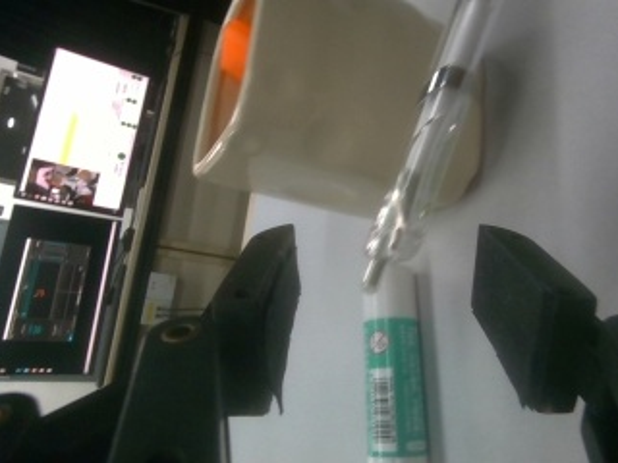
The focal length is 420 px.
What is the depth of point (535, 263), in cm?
8.0
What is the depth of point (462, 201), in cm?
19.1
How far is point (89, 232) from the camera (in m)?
1.66
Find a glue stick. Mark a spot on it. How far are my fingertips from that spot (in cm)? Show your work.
Where the fingertips would meet: at (384, 255), depth ≈ 11.2 cm
Glue stick: at (394, 384), depth ≈ 17.7 cm
Forward = object depth - fingertip depth = 17.7 - 11.2 = 6.5 cm
Right of the fingertips ≈ 1.1 cm
Down from the fingertips ≈ 5.9 cm
Straight-line distance = √(forward² + right² + down²) = √(6.5² + 1.1² + 5.9²) = 8.8 cm
